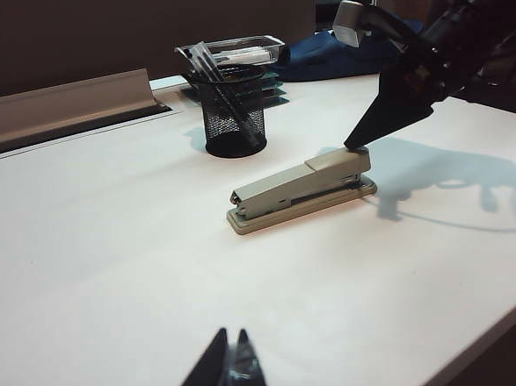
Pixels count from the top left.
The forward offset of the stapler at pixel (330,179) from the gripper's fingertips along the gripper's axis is 286 millimetres.
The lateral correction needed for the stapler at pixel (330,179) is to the right.
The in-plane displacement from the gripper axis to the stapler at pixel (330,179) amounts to 66 millimetres right and 109 millimetres down.
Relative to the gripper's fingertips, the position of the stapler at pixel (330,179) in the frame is higher.
